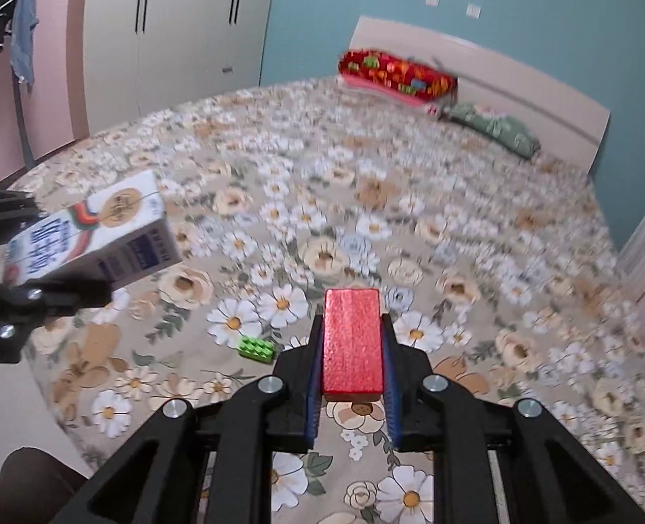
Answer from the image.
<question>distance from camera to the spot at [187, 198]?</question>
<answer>61.1 centimetres</answer>
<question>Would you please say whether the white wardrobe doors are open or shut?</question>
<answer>The white wardrobe doors are shut.</answer>
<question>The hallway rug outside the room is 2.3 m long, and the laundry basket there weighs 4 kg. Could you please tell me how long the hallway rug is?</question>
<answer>The hallway rug is 2.3 m long.</answer>
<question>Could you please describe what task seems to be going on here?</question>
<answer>Grippers seem to be picking up and handling small objects, such as a red block and a small box, over a bed.</answer>
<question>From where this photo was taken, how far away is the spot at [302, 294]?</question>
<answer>47.1 centimetres</answer>
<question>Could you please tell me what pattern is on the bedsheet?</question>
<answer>A floral pattern</answer>
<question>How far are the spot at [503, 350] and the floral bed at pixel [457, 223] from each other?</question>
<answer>35.8 centimetres</answer>
